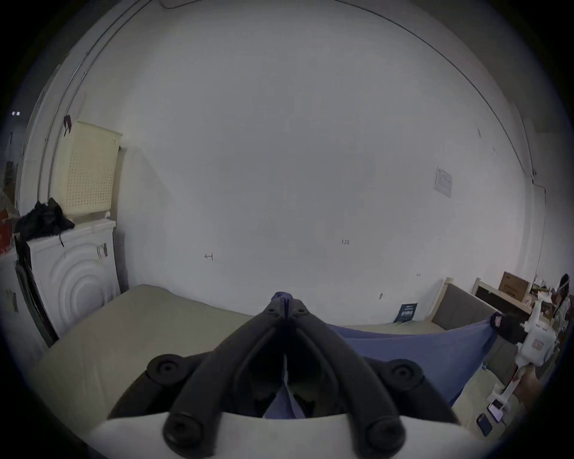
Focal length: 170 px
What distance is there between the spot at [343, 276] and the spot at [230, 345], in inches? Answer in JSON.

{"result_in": 33.5}

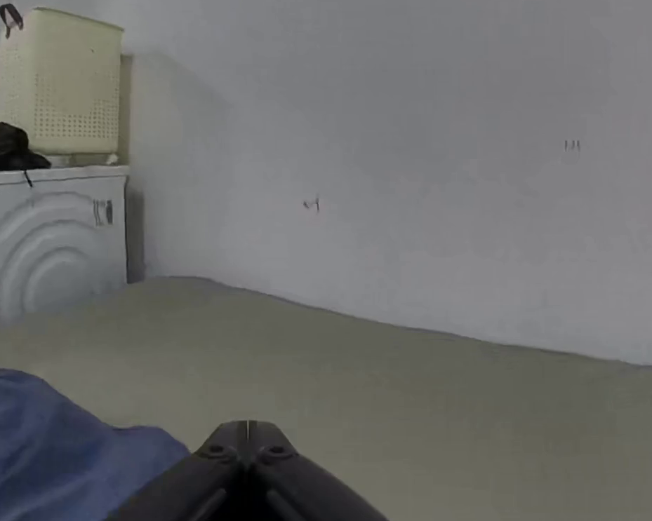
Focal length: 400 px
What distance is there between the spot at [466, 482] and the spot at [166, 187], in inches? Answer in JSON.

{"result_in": 46.4}

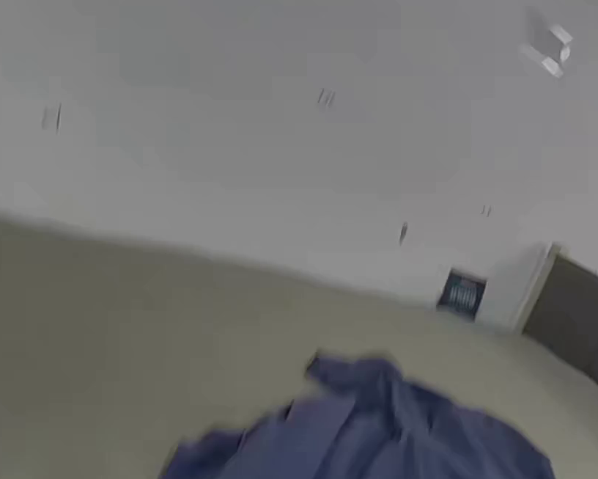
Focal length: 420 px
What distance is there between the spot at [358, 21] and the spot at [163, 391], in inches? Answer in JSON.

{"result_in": 39.5}

